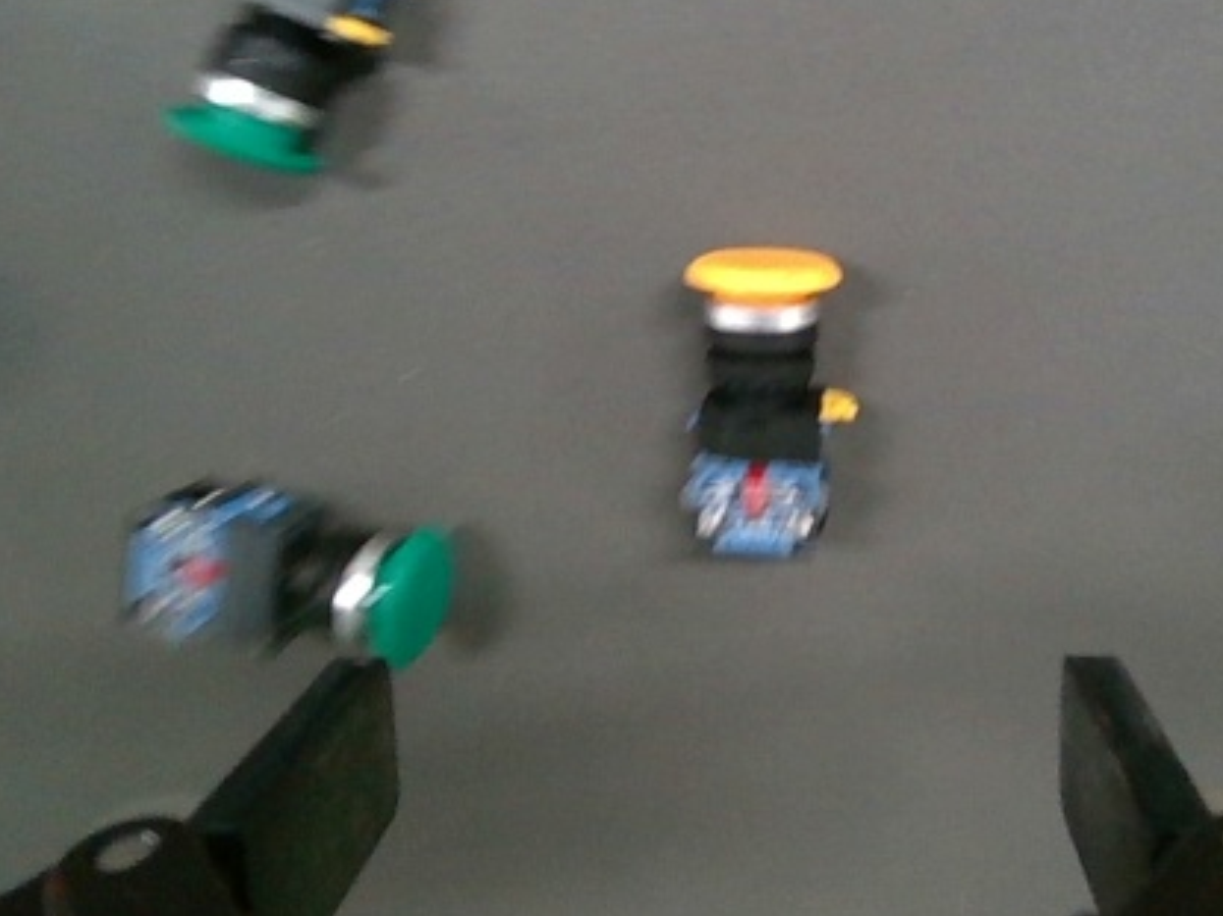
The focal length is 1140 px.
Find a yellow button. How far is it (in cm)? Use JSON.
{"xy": [764, 393], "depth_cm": 29.3}
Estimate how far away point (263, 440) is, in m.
0.33
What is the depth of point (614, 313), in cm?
31.6
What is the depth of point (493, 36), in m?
0.31
